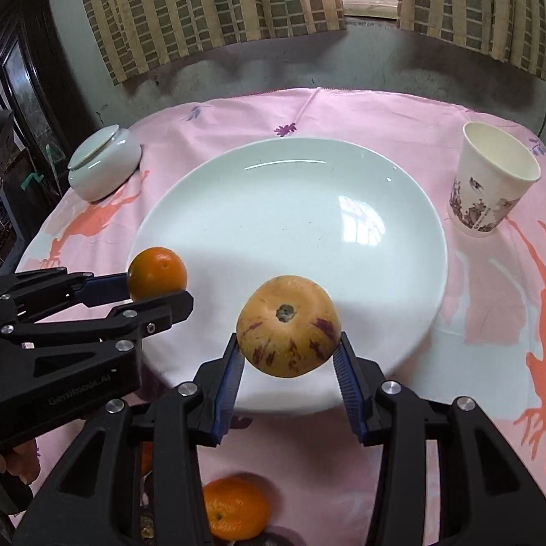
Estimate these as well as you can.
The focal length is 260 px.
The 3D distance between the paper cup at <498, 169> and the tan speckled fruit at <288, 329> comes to 16.7 cm.
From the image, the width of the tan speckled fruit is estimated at 4.3 cm.
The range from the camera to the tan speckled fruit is 9.8 cm.
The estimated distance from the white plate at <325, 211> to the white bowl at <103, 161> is 33.5 cm.
